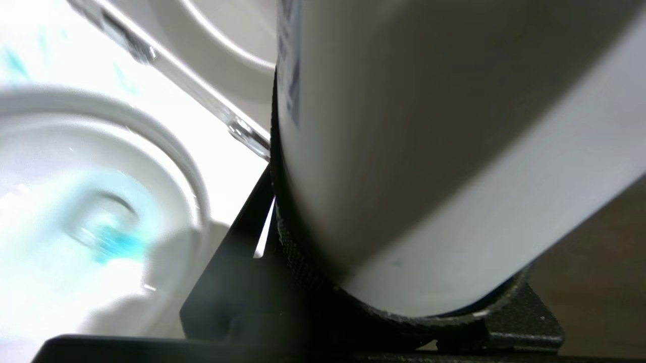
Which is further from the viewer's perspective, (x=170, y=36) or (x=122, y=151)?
(x=122, y=151)

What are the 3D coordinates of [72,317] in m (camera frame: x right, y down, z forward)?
(-0.315, 0.172, 0.401)

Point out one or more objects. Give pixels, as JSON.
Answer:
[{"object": "bottle", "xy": [429, 152]}]

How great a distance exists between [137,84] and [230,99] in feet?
0.364

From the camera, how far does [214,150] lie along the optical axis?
406 millimetres

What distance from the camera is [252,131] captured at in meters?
0.403

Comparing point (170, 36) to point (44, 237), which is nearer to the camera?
point (170, 36)

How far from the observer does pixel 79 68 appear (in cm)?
35.0

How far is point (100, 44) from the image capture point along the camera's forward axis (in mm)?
367

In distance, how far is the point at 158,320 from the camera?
1.235ft

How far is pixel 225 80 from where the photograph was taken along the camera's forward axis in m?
0.359

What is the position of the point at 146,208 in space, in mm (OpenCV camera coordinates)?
(-270, 42, 491)

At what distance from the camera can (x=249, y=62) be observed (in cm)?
32.7

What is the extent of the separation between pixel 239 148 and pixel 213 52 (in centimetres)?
12.6

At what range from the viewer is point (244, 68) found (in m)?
0.336

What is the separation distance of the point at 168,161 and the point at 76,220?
178mm

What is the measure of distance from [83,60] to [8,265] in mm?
272
